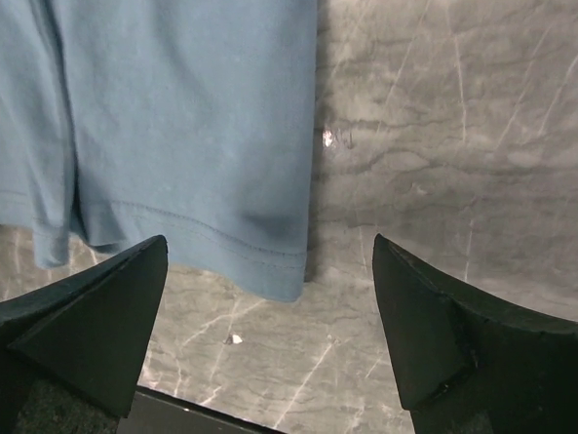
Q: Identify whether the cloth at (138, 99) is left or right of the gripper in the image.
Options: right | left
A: left
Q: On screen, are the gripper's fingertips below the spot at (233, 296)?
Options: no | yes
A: no
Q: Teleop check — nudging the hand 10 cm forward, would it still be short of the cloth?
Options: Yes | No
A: No
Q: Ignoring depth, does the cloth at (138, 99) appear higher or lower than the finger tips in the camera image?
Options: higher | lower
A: higher
